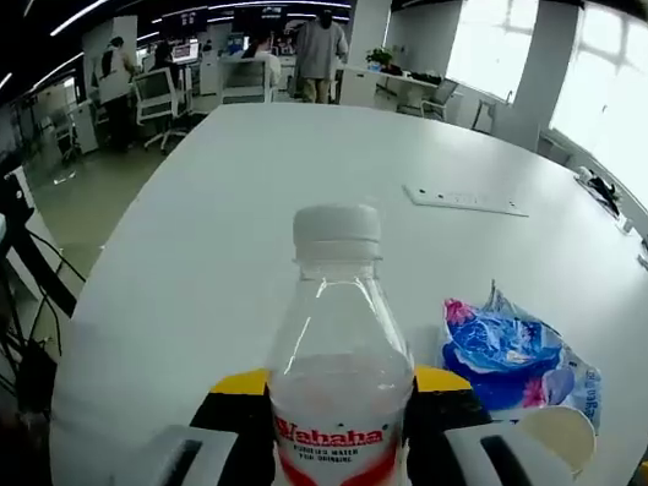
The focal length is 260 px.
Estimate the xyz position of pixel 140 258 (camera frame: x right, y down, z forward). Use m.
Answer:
(-0.218, 0.016, 0.249)

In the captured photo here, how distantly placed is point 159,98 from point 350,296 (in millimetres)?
2757

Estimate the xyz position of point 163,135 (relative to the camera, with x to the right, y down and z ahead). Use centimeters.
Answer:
(-177.1, -119.2, 225.7)

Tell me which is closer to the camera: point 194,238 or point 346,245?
point 346,245

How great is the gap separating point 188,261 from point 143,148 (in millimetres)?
3000

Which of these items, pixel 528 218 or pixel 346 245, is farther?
pixel 528 218

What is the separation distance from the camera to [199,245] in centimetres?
27.3

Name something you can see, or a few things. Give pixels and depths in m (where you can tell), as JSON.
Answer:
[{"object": "paper cup", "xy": [560, 436]}, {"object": "flush power strip", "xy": [466, 200], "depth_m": 0.409}, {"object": "clear water bottle", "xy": [339, 381]}, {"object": "large white table", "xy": [248, 209], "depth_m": 0.327}, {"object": "blue plastic bag", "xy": [505, 350], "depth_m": 0.168}]

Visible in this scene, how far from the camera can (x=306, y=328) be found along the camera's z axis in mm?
78

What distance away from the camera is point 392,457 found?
0.069 m

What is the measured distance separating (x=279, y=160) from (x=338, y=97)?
274.8cm

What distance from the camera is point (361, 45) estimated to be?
4.279 metres

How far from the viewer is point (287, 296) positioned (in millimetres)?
236

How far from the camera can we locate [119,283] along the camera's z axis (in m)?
0.221

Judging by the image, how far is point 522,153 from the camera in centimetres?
84.2

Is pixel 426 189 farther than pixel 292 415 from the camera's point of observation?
Yes

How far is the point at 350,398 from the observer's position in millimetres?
67

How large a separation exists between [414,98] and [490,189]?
3104 millimetres
